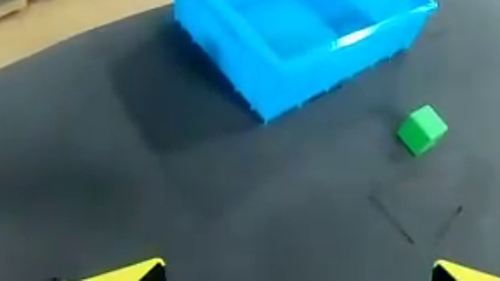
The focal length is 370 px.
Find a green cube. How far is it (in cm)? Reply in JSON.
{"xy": [421, 130], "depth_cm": 30.4}
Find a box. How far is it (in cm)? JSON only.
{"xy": [299, 65], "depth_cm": 25.1}
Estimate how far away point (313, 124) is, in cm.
31.2
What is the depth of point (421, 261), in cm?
26.0
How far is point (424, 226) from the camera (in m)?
0.28
